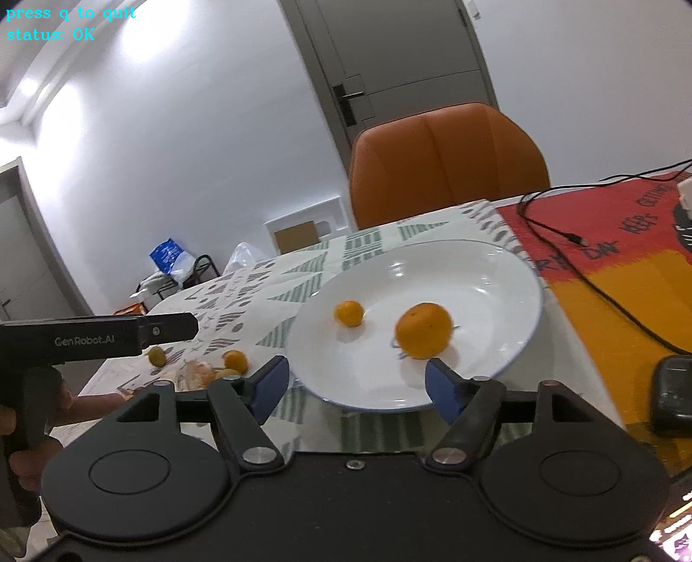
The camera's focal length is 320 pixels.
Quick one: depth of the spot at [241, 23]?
About 1.218 metres.

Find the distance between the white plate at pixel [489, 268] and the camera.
0.264 metres, roughly.

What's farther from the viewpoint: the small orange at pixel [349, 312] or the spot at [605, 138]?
The spot at [605, 138] sits farther back.

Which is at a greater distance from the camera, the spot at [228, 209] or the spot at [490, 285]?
The spot at [228, 209] is further away.

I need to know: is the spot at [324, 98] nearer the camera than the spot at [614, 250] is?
no

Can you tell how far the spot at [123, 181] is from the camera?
Looks like 1.701 metres.

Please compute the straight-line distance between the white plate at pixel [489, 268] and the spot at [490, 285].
Approximately 0.016 metres.

